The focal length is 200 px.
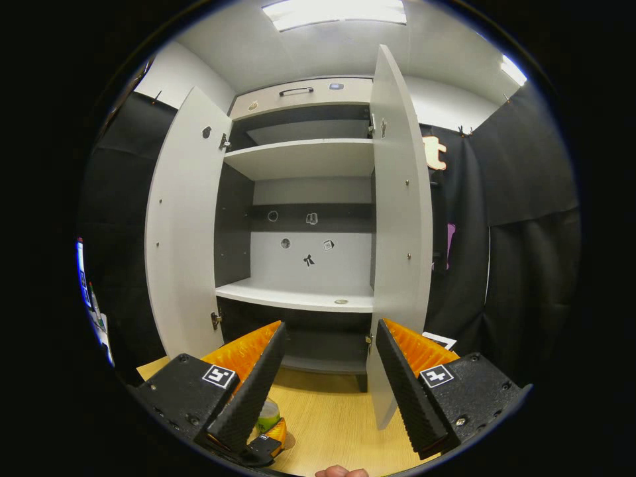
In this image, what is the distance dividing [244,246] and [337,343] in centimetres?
53.1

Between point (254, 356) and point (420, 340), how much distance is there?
0.104 meters

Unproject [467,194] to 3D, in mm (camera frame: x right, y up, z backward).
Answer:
(803, 298, -825)

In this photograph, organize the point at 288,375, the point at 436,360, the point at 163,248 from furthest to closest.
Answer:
the point at 288,375 > the point at 163,248 > the point at 436,360

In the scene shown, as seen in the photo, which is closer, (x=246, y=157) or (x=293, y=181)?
(x=246, y=157)

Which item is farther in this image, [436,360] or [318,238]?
[318,238]

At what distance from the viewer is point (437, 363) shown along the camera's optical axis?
69mm

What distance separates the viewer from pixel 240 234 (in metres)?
0.714

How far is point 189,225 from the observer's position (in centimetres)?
43.0

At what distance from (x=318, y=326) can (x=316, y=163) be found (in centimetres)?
66.1

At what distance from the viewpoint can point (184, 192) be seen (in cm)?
39.5

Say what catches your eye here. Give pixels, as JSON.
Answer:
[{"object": "bottle", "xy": [267, 417]}]

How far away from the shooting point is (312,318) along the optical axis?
0.701 meters

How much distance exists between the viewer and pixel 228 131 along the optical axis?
514 mm

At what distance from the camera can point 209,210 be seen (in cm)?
52.0

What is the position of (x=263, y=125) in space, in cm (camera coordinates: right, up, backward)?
(-19.8, 46.0, -57.2)

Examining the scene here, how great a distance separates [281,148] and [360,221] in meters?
0.440

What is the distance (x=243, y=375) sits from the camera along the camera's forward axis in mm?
70
